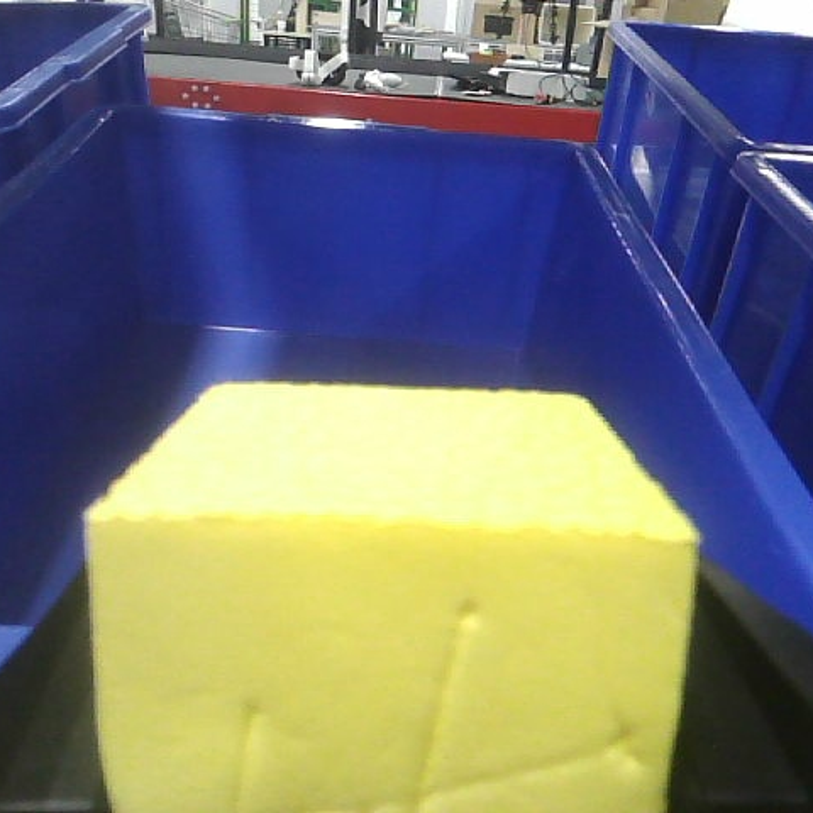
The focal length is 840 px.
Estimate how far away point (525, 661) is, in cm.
7.5
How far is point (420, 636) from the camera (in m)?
0.073
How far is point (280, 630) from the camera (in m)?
0.072
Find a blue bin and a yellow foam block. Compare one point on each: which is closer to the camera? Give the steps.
Blue bin: pixel (160, 261), depth ~ 64.4 cm
Yellow foam block: pixel (378, 600), depth ~ 7.1 cm
Depths: 7.1 < 64.4
Answer: yellow foam block
